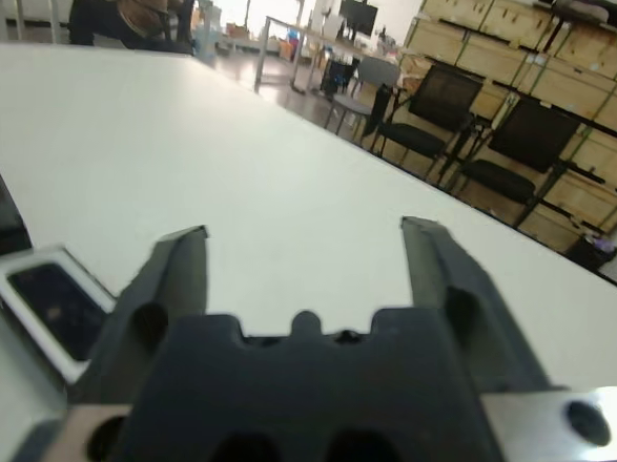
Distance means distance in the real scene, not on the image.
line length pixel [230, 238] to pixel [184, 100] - 407 mm
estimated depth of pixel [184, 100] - 591 mm
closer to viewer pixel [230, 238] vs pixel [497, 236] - Pixel [230, 238]
